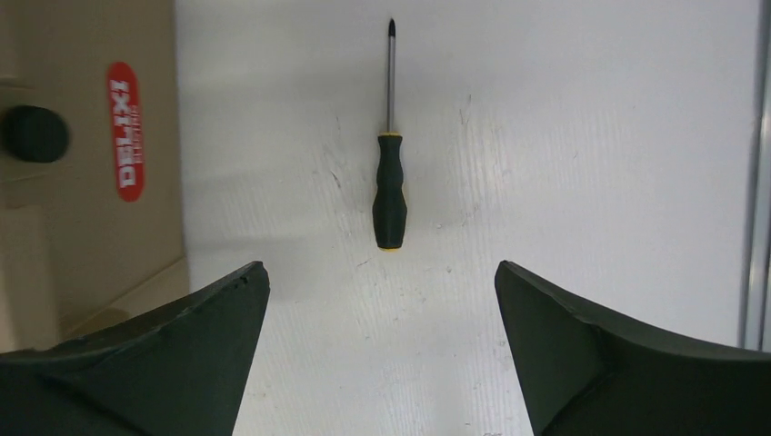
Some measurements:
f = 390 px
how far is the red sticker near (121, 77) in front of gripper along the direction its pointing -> 4.5 in
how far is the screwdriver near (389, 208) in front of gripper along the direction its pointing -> 3.9 in
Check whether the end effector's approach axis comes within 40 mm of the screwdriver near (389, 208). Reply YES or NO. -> NO
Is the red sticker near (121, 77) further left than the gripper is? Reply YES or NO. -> YES
